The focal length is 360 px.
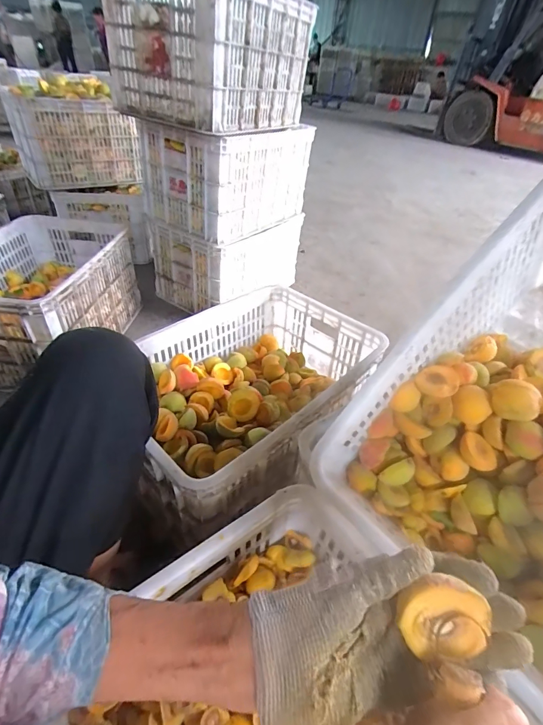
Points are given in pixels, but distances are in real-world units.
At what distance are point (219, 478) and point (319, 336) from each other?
47.7 centimetres

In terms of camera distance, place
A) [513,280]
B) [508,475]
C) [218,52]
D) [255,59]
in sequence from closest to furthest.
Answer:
[508,475]
[513,280]
[218,52]
[255,59]

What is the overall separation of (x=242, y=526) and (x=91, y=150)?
137.5cm

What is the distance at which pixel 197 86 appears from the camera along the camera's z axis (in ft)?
2.684

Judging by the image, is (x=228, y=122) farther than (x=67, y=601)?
Yes

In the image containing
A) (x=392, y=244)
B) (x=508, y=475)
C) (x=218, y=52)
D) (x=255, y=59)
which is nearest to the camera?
(x=508, y=475)

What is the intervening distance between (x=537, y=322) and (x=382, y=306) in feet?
3.102

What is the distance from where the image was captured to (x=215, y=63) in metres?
0.786

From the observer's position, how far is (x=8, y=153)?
5.175 ft

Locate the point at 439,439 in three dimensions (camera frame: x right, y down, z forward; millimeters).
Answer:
(228, 105, 490)

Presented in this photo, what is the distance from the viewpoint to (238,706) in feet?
0.705

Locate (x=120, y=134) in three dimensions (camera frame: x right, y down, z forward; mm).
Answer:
(-556, -838, 1329)

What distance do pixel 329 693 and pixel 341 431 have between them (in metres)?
0.271

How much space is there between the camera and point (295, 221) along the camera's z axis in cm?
131.6

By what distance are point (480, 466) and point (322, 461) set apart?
20.9 cm

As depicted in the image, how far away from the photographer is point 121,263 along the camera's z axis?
1.093m

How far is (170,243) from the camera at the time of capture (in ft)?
3.777

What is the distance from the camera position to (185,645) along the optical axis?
228 millimetres

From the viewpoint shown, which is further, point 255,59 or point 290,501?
point 255,59

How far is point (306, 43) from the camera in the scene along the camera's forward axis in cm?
96.4

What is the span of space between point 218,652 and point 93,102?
4.988 feet

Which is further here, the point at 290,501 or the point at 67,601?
the point at 290,501

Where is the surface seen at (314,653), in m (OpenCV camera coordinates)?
(0.025, 0.170, 0.212)
